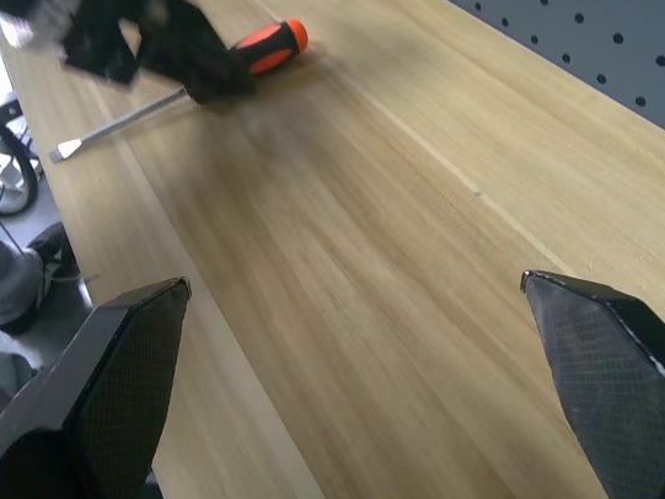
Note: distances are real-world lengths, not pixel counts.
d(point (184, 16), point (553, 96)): 9 in.
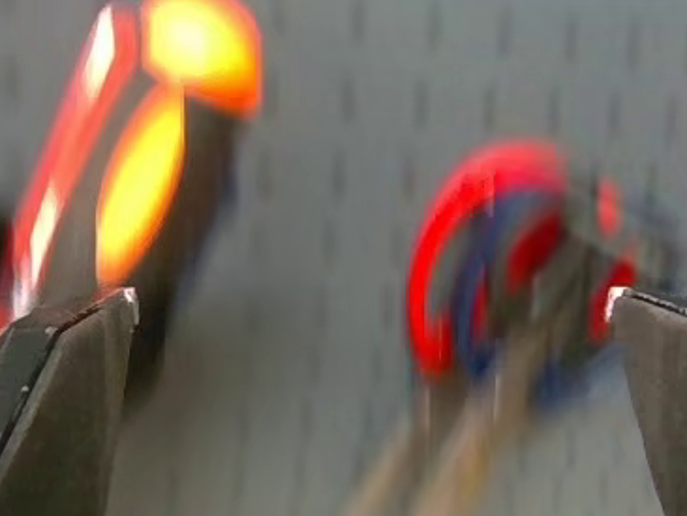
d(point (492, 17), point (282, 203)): 4 in.
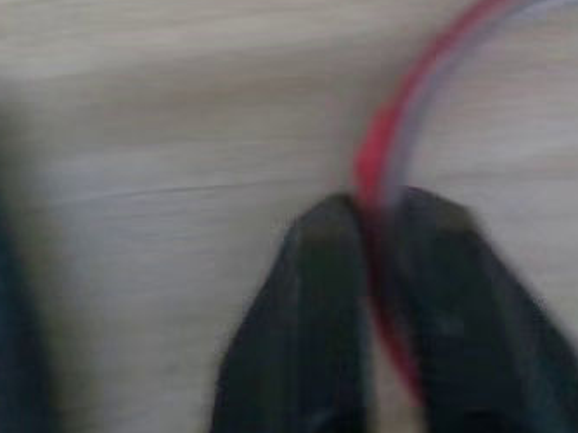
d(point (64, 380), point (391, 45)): 3 in.
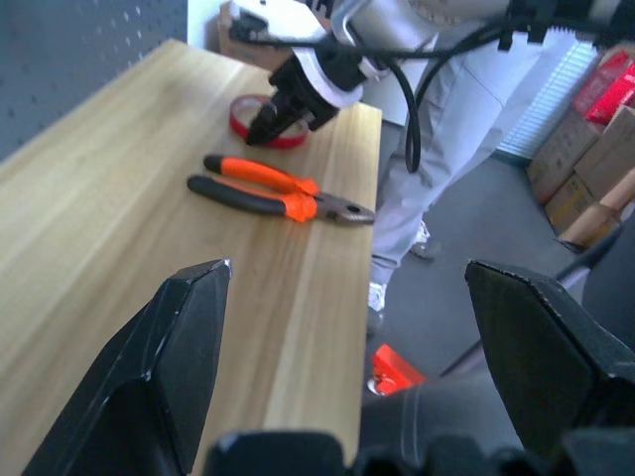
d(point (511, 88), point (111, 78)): 31 in.
